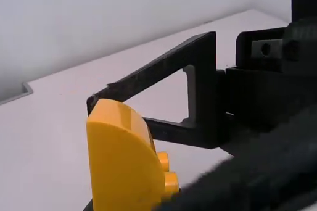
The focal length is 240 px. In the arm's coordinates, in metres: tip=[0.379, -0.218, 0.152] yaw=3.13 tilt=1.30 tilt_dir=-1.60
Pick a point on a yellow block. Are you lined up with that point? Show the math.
Yellow block: pixel (122, 181)
Where the gripper would land if it went straight down: (137, 203)
Gap right in the picture ~ -0.008 m
Gap up in the picture ~ -0.012 m (measured in the arm's xy plane; from this camera angle, the point appears above the landing spot)
Picture right, in the arm's axes = (cos(yaw), sin(yaw)) = (cos(3.13), sin(3.13)) = (-1.000, 0.012)
Picture up, in the arm's axes = (-sin(yaw), cos(yaw)) = (-0.012, -1.000)
Move = gap right * picture right + gap up * picture up = -0.008 * (-1.000, 0.012) + (-0.012) * (-0.012, -1.000) = (0.008, 0.012) m
Target = tip + move = (0.379, -0.218) + (0.008, 0.012) = (0.387, -0.206) m
Length of the move = sqrt(0.008**2 + 0.012**2) = 0.014 m
Lined up (within 0.02 m)? 0.014 < 0.02, so yes
